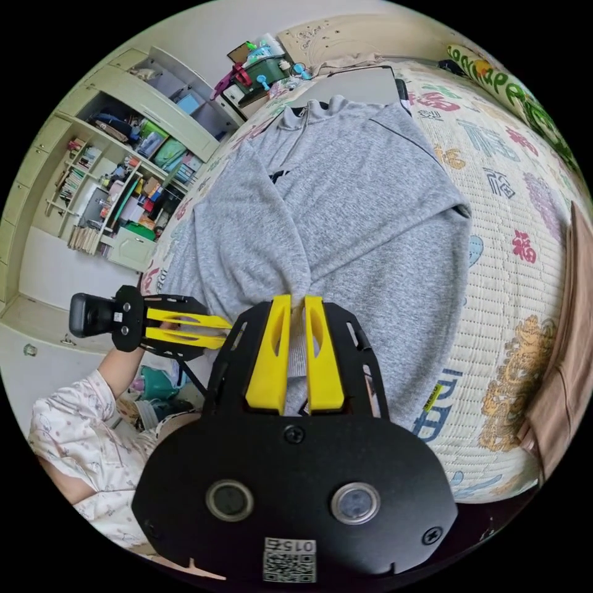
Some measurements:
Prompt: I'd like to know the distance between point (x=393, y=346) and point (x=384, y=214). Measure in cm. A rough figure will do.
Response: 20 cm.

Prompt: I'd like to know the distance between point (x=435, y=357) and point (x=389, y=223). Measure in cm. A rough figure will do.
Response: 20 cm.

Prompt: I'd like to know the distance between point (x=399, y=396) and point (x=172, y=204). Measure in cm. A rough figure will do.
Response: 353 cm.

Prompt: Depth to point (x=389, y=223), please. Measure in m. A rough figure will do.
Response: 0.23 m.

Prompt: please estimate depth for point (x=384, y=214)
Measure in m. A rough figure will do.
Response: 0.24 m.

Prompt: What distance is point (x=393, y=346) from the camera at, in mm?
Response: 207 mm.

